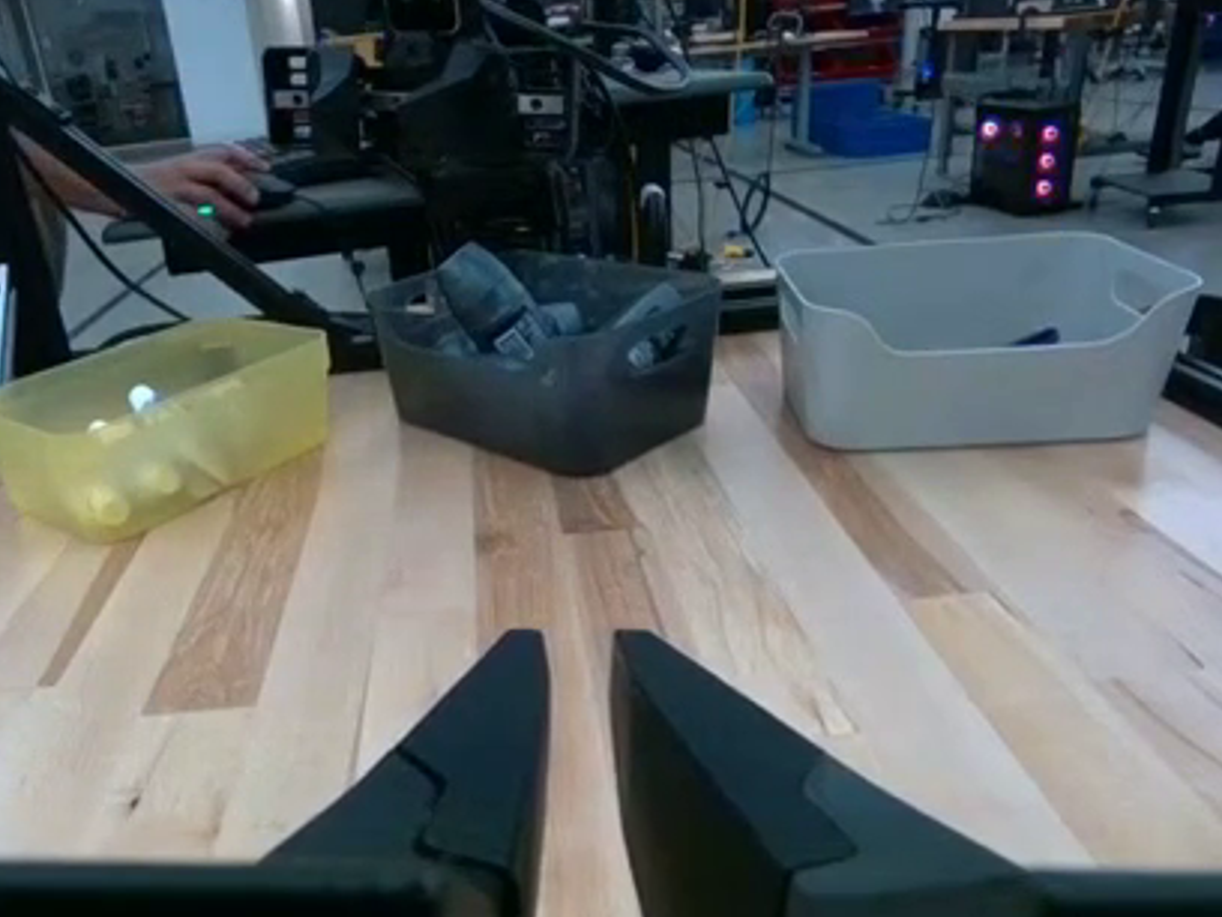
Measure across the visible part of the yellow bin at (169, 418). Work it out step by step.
True size ≈ 19.6 cm
Edge pixels: (3, 482), (329, 369)
Size in pixels = √((329 − 3)² + (482 − 369)²) = 345 px
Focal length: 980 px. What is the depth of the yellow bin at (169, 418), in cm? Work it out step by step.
Distance from the camera = focal length × true size / size in pixels = 980 × 19.6 / 345 = 55.7 cm
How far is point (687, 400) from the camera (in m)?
0.570
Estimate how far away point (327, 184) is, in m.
1.179
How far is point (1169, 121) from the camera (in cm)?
416.9
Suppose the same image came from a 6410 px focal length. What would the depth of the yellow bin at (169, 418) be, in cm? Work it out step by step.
Distance from the camera = focal length × true size / size in pixels = 6410 × 19.6 / 345 = 364.2 cm
